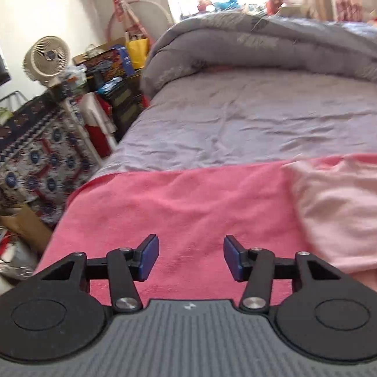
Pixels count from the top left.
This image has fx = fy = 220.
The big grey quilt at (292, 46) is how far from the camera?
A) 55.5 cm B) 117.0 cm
A) 55.5 cm
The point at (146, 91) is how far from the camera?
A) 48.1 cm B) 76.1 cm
B) 76.1 cm
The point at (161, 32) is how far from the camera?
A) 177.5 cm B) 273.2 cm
A) 177.5 cm
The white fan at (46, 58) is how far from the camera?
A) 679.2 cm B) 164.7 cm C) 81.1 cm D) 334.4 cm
C) 81.1 cm
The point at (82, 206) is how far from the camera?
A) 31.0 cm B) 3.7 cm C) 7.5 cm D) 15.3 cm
A) 31.0 cm
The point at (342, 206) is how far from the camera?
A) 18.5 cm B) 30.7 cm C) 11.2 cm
A) 18.5 cm
